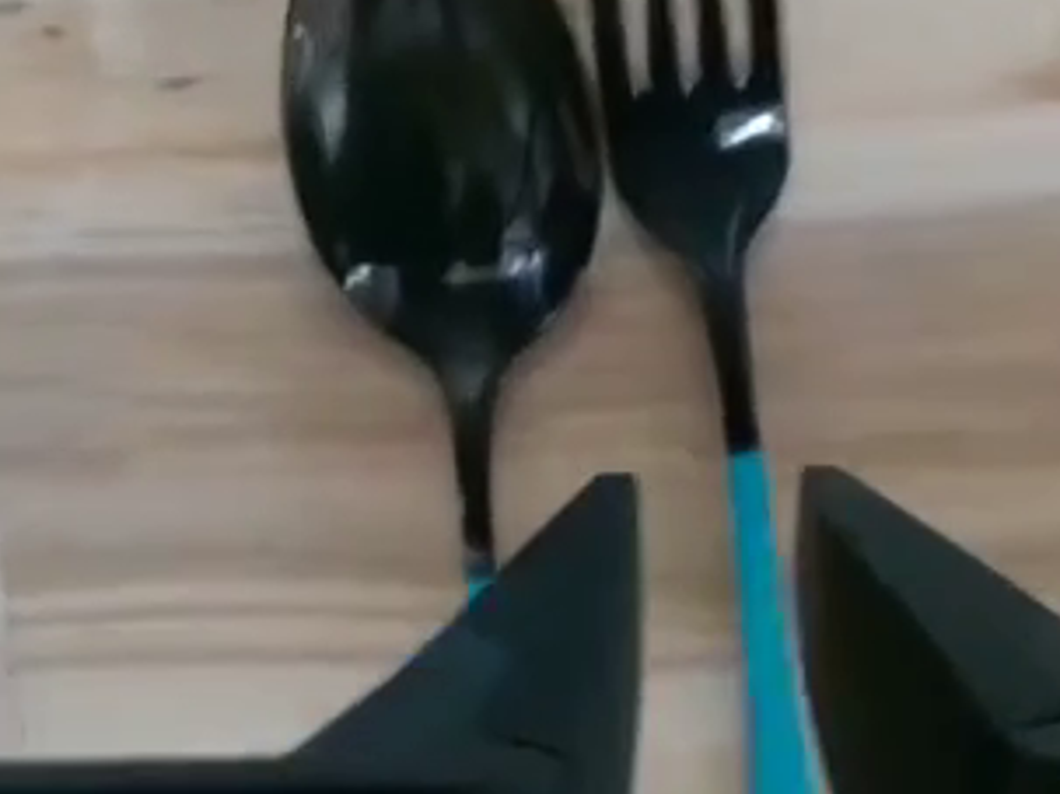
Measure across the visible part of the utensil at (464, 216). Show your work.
Real span ~ 3.7 cm
Endpoints: (324, 261), (598, 175)
Span in pixels = sqrt((598 - 324)**2 + (261 - 175)**2) = 287 px
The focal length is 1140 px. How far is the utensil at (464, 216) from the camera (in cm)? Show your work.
Depth = focal length * real span / span in pixels = 1140 * 3.7 / 287 = 14.7 cm
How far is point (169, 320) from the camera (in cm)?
16.0
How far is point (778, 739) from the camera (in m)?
0.162
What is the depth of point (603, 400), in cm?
15.8
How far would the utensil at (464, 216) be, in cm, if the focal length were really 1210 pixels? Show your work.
Depth = focal length * real span / span in pixels = 1210 * 3.7 / 287 = 15.6 cm
